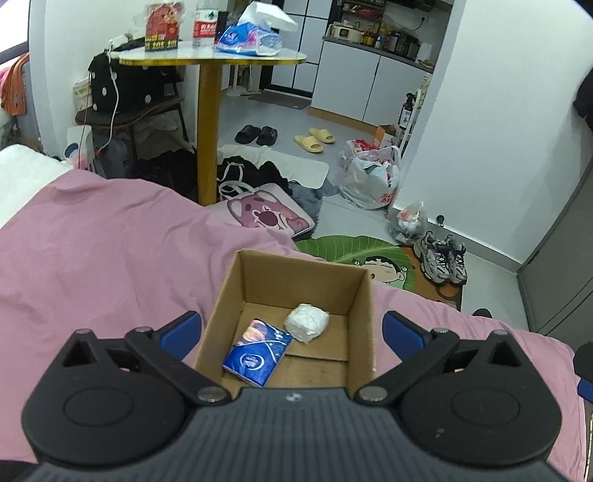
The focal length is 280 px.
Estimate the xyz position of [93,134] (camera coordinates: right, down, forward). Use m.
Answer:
(-0.847, -0.486, 0.876)

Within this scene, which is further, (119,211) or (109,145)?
(109,145)

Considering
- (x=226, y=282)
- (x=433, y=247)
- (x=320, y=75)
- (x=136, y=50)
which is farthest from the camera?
(x=320, y=75)

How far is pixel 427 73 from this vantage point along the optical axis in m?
1.646

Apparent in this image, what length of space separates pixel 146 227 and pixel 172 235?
0.172ft

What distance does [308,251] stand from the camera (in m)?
1.056

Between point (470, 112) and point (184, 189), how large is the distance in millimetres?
1227

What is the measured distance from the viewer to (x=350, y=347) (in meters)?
0.309

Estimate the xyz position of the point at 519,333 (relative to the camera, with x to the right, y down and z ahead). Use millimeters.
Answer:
(424, 159, 364)

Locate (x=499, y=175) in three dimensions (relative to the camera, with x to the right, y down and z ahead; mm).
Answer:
(942, -331, 956)

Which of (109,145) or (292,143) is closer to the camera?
(109,145)

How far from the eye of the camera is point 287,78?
8.110 ft

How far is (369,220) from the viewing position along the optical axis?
1277 millimetres

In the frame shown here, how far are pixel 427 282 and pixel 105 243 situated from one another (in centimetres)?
111.2

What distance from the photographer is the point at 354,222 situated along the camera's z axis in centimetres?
125.0

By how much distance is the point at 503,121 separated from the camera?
0.804m

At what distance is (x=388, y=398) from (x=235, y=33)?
0.722 m

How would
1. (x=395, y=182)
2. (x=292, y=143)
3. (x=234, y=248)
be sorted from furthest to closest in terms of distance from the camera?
(x=292, y=143)
(x=395, y=182)
(x=234, y=248)

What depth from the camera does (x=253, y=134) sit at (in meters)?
1.641

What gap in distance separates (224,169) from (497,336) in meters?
1.158

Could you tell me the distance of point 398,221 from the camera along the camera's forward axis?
1.195 metres

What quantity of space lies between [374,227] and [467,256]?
0.536 m

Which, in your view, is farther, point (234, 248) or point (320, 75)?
point (320, 75)
